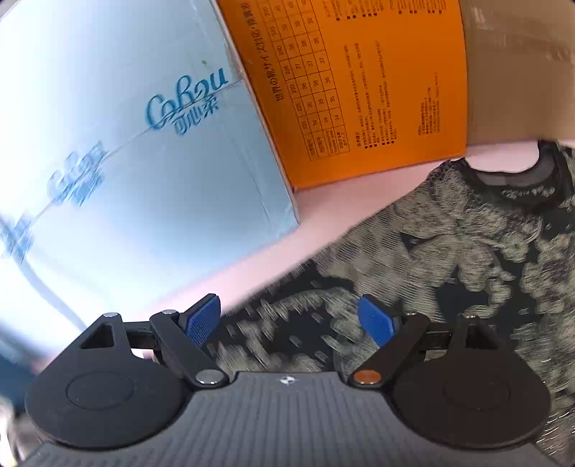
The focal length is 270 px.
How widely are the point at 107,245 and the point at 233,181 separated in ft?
0.36

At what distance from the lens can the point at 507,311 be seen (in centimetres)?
13.6

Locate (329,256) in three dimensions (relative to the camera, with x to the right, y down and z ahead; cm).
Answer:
(3.3, 1.3, 21.4)

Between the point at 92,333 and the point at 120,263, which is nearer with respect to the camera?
the point at 92,333

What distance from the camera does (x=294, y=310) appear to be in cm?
19.2

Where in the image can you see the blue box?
[126,144]

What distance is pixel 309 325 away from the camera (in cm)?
18.1

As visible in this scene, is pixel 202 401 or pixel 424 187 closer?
pixel 202 401

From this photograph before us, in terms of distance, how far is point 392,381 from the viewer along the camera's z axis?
0.202 feet

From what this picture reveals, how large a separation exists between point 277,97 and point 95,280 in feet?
0.70

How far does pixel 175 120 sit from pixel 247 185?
70mm

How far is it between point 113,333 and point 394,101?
24.2cm

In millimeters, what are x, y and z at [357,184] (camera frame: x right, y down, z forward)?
(68, -55, 254)

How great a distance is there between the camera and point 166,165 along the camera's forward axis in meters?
0.15

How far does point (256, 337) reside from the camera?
0.18 meters

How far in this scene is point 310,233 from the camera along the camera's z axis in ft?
0.76

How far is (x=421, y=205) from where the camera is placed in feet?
0.71

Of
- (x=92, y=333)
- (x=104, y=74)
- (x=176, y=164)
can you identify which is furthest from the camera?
(x=176, y=164)
